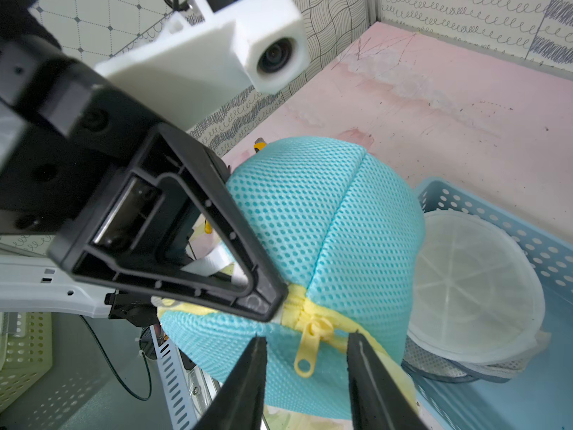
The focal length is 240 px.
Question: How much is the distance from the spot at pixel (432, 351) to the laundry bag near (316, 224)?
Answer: 0.253 meters

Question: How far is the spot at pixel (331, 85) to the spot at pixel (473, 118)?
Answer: 0.322 meters

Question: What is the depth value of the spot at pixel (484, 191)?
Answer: 0.355 meters

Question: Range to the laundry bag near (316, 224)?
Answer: 0.111 meters

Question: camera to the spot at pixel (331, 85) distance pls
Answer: 0.589 meters

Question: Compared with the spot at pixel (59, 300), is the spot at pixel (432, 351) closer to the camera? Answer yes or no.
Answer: Yes

